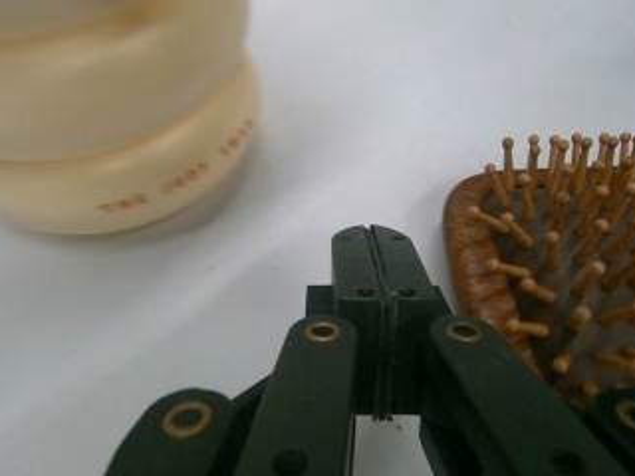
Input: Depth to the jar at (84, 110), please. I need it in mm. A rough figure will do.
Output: 98 mm
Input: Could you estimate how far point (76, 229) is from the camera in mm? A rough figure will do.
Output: 131 mm
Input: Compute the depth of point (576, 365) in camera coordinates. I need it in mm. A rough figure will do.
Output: 89 mm
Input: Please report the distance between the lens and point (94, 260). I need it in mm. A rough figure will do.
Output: 137 mm
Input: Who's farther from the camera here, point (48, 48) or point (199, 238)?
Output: Point (199, 238)
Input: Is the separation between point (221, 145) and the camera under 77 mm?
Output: No
